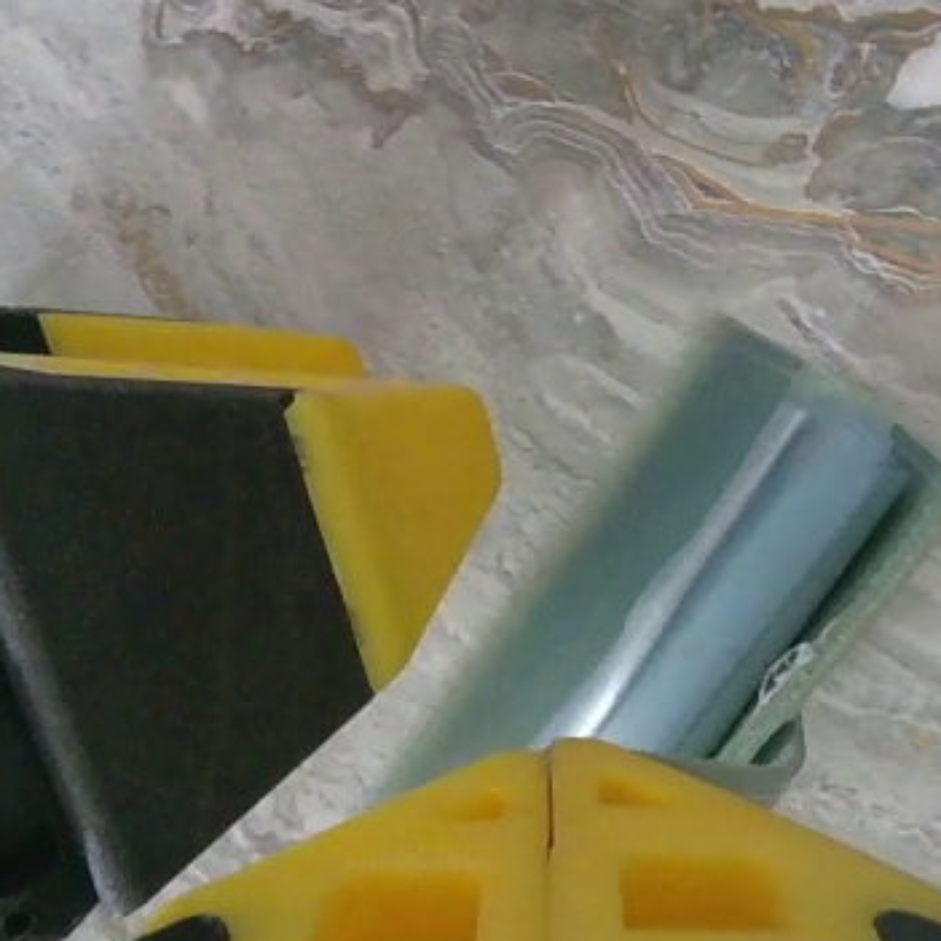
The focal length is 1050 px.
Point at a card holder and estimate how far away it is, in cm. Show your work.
Location: (735, 548)
Edge pixels: (558, 554), (791, 725)
Span in pixels = √((791 − 558)² + (725 − 554)²) = 289 px
Physical span ≈ 6.0 cm
Distance from the camera = focal length × physical span / span in pixels = 1050 × 6.0 / 289 = 21.8 cm
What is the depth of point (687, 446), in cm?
22.0
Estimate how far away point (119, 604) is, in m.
0.104
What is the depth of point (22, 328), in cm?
18.5
